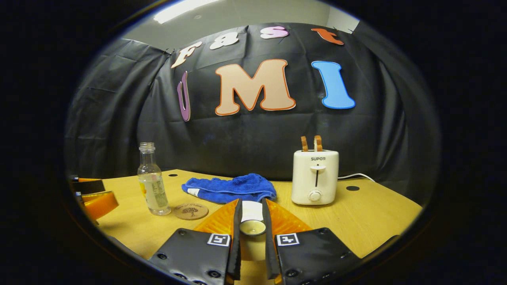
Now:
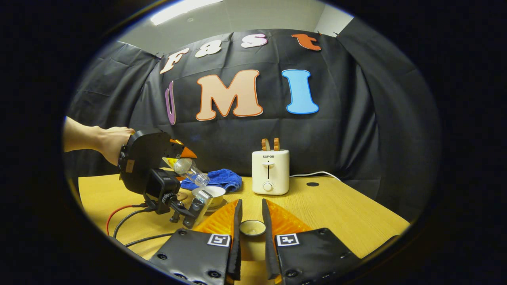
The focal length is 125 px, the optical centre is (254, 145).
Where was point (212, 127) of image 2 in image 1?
[234, 123]
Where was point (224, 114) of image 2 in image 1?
[249, 107]
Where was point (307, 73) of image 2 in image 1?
[338, 66]
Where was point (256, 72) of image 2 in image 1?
[284, 61]
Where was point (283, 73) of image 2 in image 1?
[313, 64]
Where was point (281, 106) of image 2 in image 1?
[315, 100]
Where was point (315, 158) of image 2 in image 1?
[353, 160]
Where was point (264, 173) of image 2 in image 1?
[312, 180]
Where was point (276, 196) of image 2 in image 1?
[321, 205]
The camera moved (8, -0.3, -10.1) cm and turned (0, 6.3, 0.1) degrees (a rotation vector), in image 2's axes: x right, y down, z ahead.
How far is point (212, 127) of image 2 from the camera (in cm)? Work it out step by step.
Match in image 1: (234, 123)
Lens distortion: small
With the camera's turn undone = (234, 123) rotated by (0, -6.3, -0.1) degrees = (220, 123)
Parallax in x = 220 - 212 = 8 px, too small to triangulate
Depth by eye ≈ 66.3 cm
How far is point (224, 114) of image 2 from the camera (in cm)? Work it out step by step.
Match in image 1: (249, 107)
Lens distortion: too large to triangulate
Depth by eye ≈ 63.9 cm
